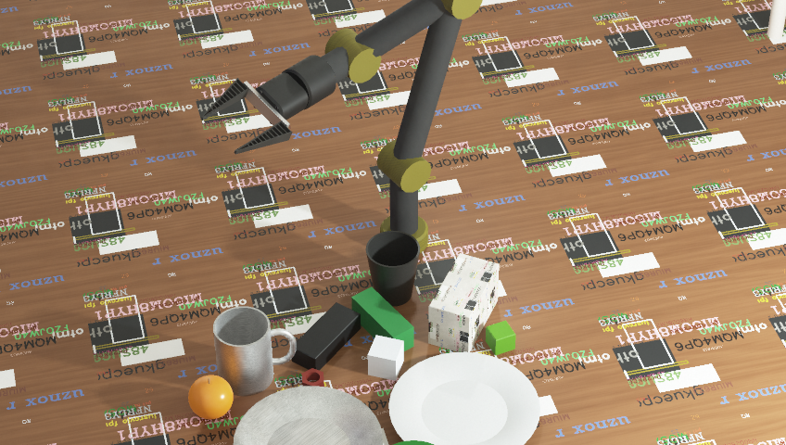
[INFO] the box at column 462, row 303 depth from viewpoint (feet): 8.8
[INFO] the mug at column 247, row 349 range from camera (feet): 8.5
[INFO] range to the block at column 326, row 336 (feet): 8.8
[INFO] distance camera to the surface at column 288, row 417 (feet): 8.5
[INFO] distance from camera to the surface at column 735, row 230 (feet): 9.6
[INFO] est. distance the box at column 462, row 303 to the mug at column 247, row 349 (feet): 1.1
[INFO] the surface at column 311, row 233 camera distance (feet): 9.6
